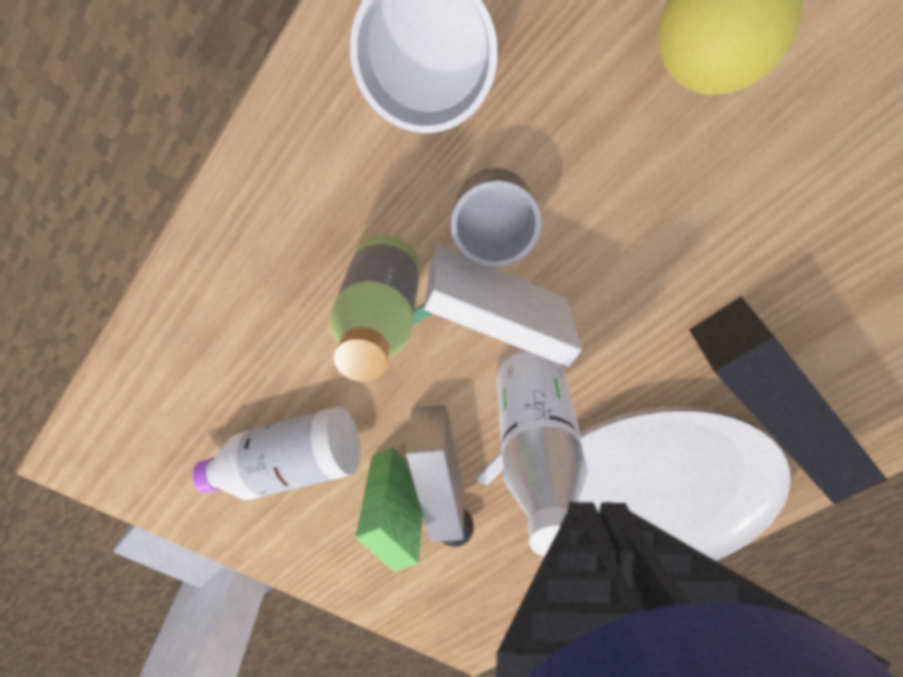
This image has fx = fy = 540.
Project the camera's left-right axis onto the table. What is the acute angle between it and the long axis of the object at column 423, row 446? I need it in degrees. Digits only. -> 82
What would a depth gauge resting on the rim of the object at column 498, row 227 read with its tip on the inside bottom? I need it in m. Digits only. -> 0.028
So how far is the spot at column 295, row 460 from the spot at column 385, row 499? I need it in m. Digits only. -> 0.084
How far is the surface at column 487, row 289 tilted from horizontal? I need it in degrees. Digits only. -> 90
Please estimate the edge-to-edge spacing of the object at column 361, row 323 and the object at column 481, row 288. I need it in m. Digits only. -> 0.007
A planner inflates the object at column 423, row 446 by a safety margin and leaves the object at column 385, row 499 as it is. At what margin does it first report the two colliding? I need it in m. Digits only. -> 0.004
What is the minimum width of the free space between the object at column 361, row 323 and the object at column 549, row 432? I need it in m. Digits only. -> 0.093
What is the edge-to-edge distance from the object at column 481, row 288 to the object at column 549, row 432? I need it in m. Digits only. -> 0.027
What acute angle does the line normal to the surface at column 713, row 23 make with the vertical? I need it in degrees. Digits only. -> 34
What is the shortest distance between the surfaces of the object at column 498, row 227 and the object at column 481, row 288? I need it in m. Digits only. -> 0.013
